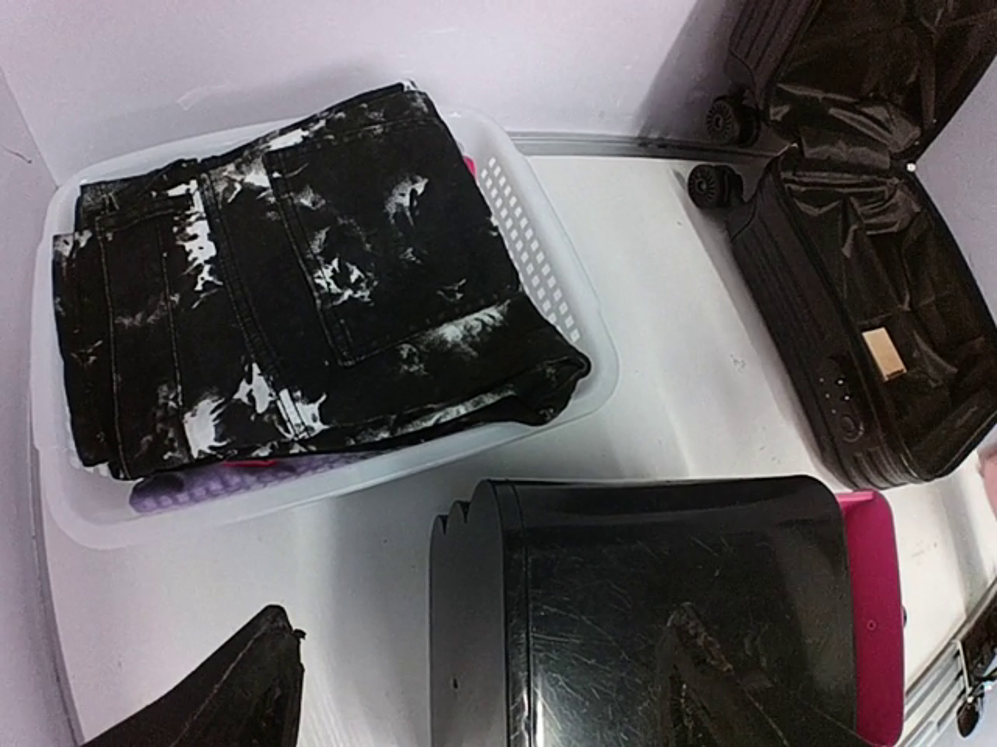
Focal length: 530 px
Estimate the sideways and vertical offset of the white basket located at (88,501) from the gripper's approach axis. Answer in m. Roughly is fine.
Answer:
0.21 meters to the left, 0.07 meters down
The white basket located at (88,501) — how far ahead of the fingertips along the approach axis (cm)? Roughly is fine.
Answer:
11 centimeters
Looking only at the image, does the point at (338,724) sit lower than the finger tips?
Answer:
yes
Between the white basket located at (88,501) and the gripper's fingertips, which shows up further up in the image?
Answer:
the white basket located at (88,501)
